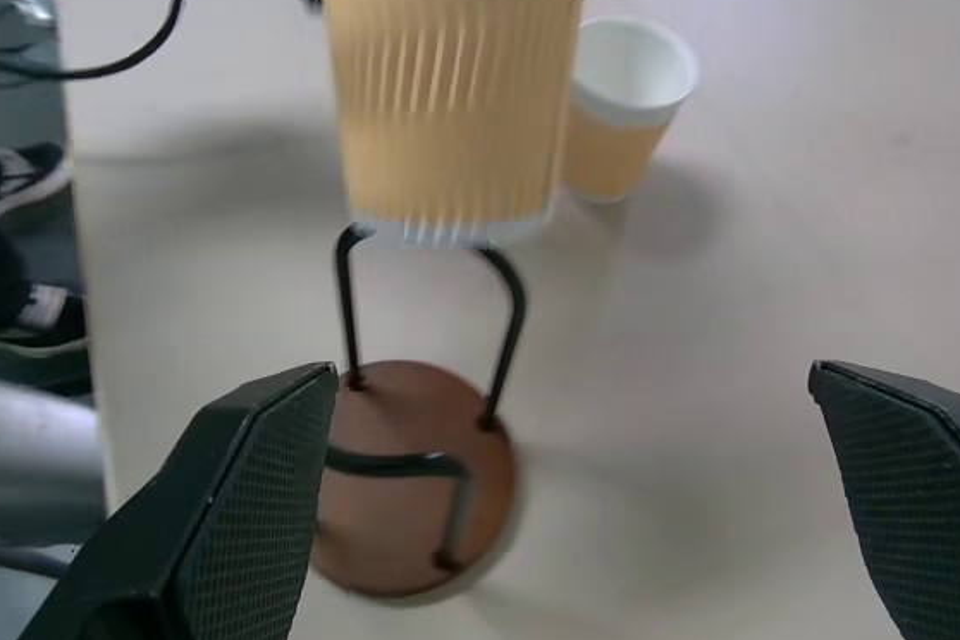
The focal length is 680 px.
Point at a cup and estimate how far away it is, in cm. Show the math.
Position in the image: (635, 76)
Edges: (622, 196), (642, 20)
Span in the image = √((642 − 622)² + (196 − 20)²) = 177 px
True span ≈ 9.5 cm
Depth = focal length × true span ÷ span in the image = 680 × 9.5 ÷ 177 = 36.5 cm
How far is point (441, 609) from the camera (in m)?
0.272
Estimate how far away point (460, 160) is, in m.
0.158
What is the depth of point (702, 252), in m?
0.394
